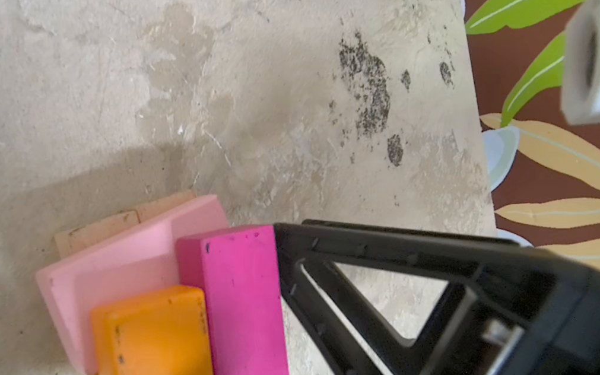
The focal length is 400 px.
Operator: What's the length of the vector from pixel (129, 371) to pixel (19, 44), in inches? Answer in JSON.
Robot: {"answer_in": 4.0}
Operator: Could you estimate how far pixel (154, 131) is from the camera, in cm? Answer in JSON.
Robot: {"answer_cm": 14.9}
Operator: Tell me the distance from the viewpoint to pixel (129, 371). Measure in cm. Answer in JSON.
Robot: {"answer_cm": 8.9}
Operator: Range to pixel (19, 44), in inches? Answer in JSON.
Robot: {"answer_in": 4.6}
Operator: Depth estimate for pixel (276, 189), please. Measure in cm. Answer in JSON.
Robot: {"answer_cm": 19.6}
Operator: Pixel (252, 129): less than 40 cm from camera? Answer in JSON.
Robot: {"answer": true}
